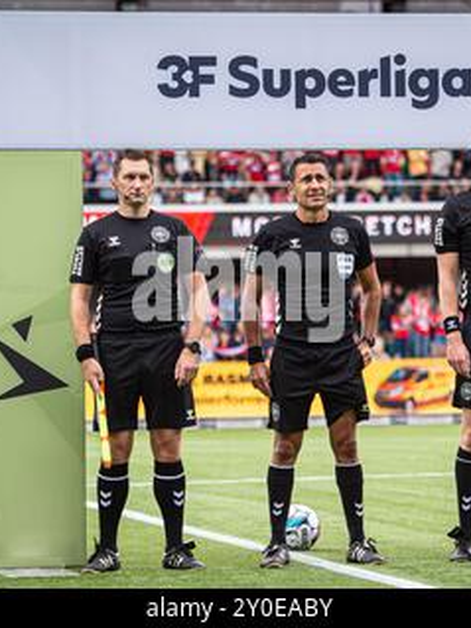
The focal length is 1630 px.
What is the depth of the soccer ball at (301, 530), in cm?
1038.3
